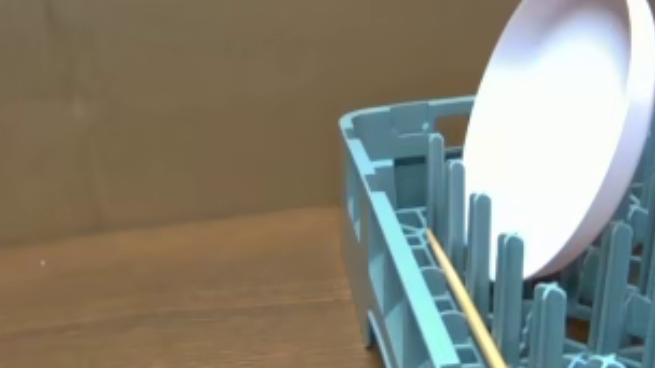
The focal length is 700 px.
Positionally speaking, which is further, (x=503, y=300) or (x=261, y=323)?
(x=261, y=323)

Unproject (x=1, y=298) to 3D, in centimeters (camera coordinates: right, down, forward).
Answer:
(-25.7, 9.0, 52.2)

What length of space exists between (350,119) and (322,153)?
0.338 ft

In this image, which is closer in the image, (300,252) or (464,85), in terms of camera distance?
(300,252)

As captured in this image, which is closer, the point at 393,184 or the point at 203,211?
the point at 393,184

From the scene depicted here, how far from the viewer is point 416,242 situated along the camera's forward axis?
47.6 centimetres

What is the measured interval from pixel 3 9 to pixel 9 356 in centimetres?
27.7

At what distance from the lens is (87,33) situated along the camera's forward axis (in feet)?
1.838

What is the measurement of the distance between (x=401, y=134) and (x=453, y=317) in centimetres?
28.1

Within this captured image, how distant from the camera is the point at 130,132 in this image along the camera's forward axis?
0.593 m

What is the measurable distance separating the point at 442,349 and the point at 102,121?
1.389ft

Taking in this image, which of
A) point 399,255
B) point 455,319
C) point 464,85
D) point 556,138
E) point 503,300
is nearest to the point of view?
point 455,319

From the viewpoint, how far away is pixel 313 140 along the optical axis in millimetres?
616

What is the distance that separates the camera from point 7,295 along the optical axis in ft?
1.721

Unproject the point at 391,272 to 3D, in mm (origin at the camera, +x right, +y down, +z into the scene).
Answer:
(31, 44, 347)

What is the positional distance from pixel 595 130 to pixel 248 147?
0.307 metres

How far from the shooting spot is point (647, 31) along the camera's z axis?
1.075ft

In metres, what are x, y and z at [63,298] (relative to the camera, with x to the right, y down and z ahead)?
(-0.202, 0.088, 0.514)

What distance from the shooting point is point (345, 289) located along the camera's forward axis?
498mm

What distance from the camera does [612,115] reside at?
371mm

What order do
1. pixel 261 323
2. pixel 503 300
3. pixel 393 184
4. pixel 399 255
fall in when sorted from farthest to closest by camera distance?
pixel 393 184, pixel 261 323, pixel 503 300, pixel 399 255

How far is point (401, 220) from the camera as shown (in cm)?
53.1

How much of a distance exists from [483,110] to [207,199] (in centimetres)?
26.2
